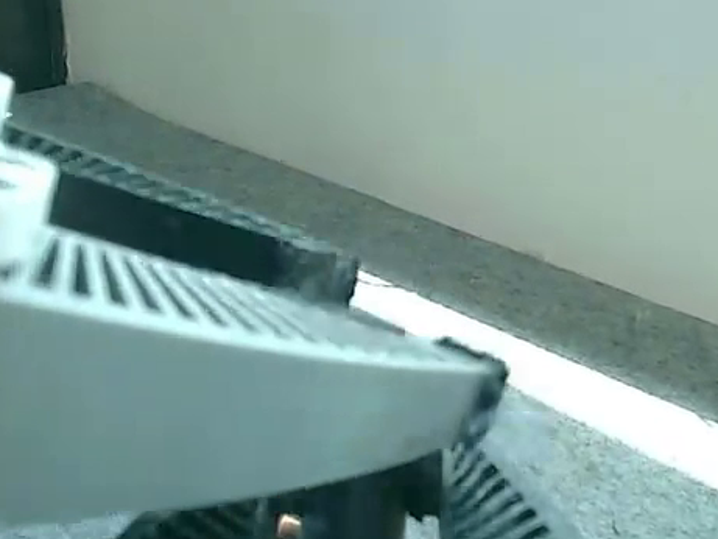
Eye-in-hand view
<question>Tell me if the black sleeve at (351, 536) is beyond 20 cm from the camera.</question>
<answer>nope</answer>
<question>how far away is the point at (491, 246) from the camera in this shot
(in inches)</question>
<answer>The camera is 20.5 in from the point at (491, 246).</answer>
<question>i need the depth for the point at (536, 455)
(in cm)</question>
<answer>It's about 32.5 cm away.</answer>
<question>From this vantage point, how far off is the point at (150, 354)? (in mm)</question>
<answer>The camera is 63 mm from the point at (150, 354).</answer>
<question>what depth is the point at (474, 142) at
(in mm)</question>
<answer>It's roughly 517 mm from the lens.</answer>
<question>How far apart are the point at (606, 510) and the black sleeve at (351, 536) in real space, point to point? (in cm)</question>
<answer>It comes to 22.8 cm.</answer>
